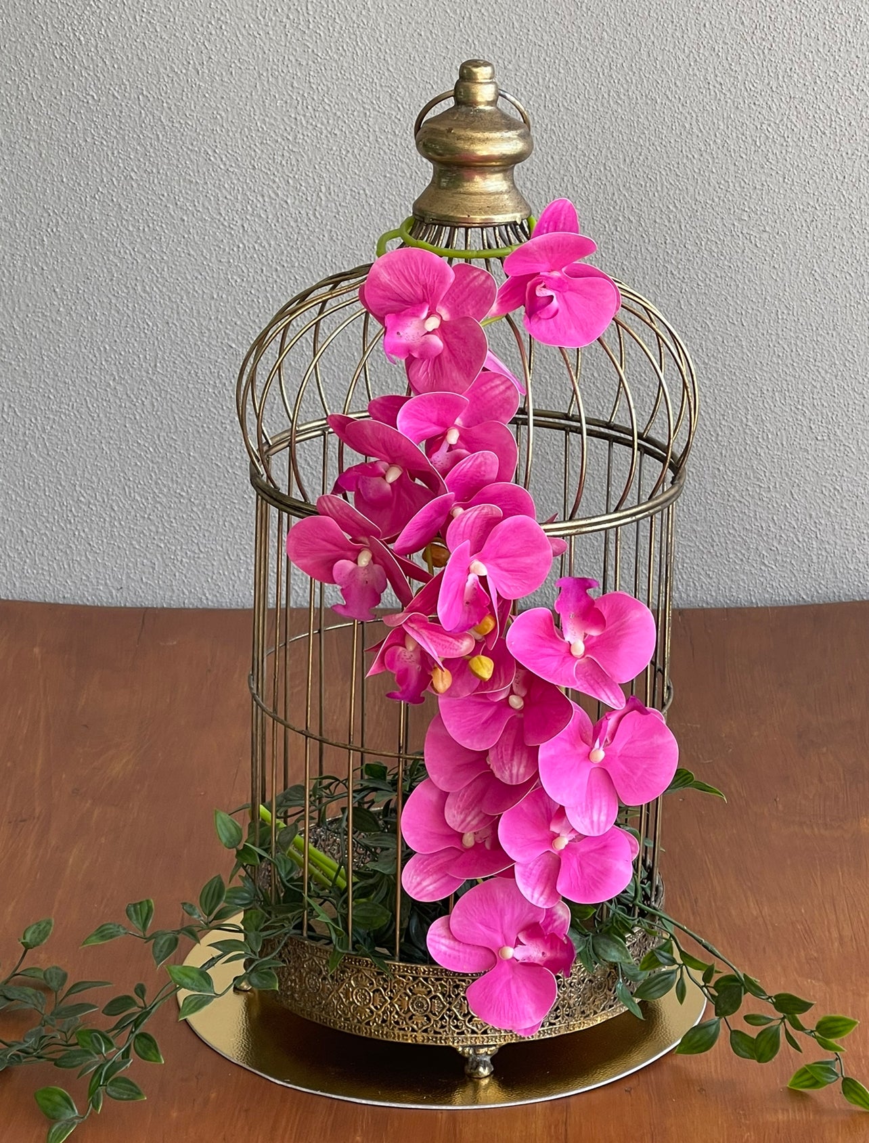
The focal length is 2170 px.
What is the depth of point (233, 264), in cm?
186.2
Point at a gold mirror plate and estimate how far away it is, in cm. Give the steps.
Location: (430, 1065)
Endpoints: (197, 1033), (673, 1047)
Apparent span = √((673 - 197)² + (1047 - 1033)²) = 476 px
True span ≈ 27.4 cm
Distance = focal length × true span / apparent span = 2170 × 27.4 / 476 = 124.9 cm
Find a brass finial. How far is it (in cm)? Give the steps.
Location: (474, 154)
Endpoints: (469, 225), (478, 59)
Apparent span = √((478 - 469)² + (225 - 59)²) = 166 px
True span ≈ 8.9 cm
Distance = focal length × true span / apparent span = 2170 × 8.9 / 166 = 116.3 cm
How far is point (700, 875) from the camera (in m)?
1.457
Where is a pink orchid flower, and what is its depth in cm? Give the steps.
Location: (504, 953)
Endpoints: (469, 889), (542, 1022)
Apparent span = √((542 - 469)² + (1022 - 889)²) = 152 px
True span ≈ 8.1 cm
Distance = focal length × true span / apparent span = 2170 × 8.1 / 152 = 115.6 cm
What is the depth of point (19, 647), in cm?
180.5
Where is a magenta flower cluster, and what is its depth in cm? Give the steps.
Location: (470, 629)
Endpoints: (430, 252), (539, 1023)
Apparent span = √((539 - 430)² + (1023 - 252)²) = 779 px
True span ≈ 40.0 cm
Distance = focal length × true span / apparent span = 2170 × 40.0 / 779 = 111.4 cm
